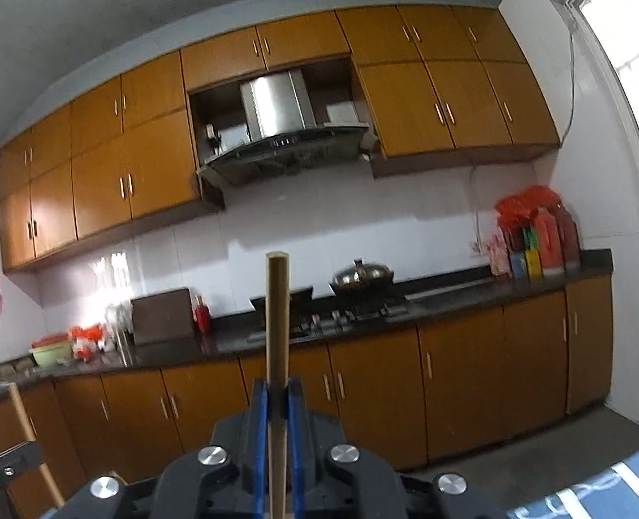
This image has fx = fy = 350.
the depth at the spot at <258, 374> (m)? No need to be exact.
I'd say 1.38 m.
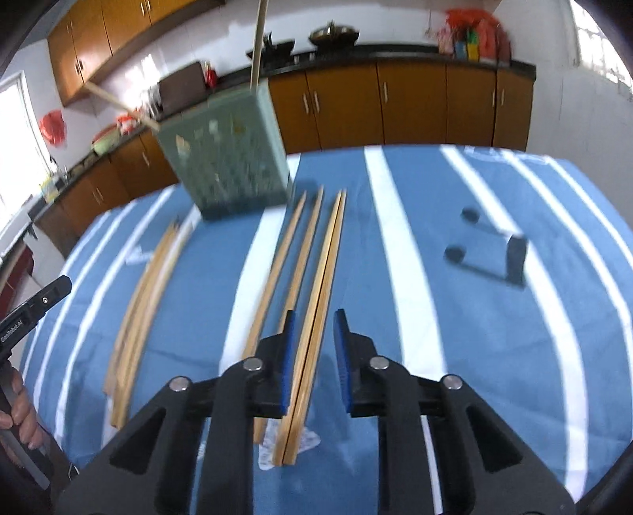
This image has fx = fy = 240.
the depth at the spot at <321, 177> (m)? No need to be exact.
I'd say 0.32 m.
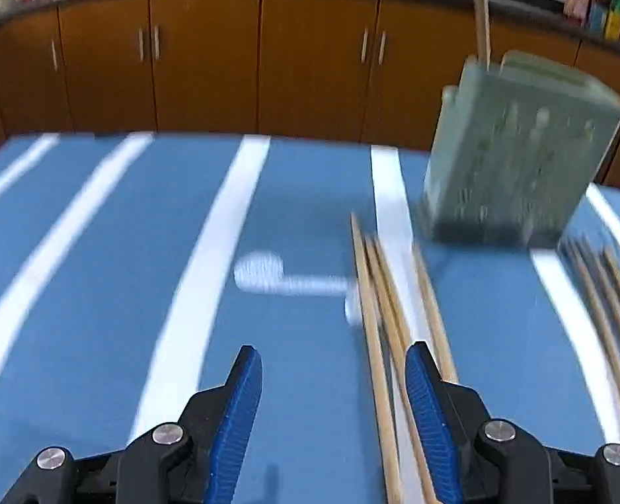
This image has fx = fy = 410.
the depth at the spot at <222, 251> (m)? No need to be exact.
I'd say 0.28 m.
